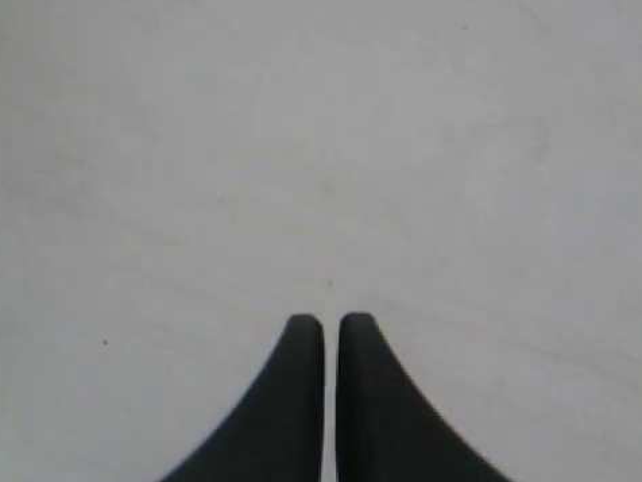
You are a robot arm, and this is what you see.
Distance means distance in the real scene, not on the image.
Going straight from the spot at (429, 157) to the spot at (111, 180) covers 10.8 cm.
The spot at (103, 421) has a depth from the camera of 26.1 cm.
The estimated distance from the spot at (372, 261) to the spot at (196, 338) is 7.1 cm.
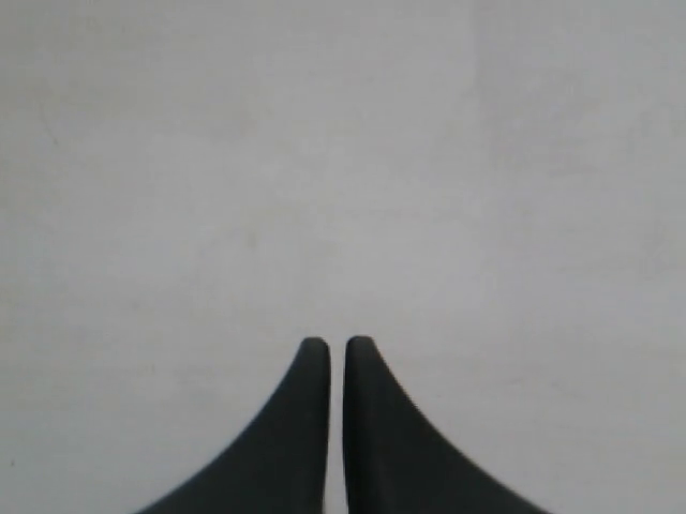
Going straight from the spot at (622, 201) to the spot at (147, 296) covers 27.7 cm.
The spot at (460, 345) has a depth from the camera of 30.4 cm.
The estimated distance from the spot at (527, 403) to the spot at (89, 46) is 31.6 cm.
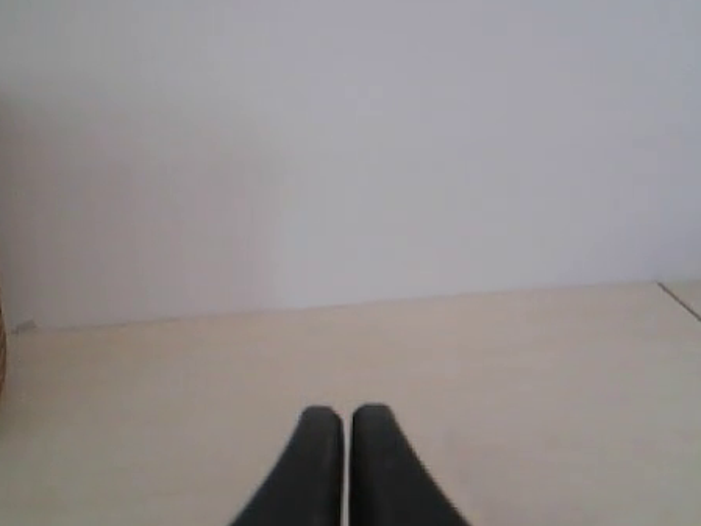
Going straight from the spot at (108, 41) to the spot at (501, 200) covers 35.1 cm.
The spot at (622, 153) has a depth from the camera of 67.1 cm.
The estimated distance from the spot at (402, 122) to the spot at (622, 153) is 19.8 cm.
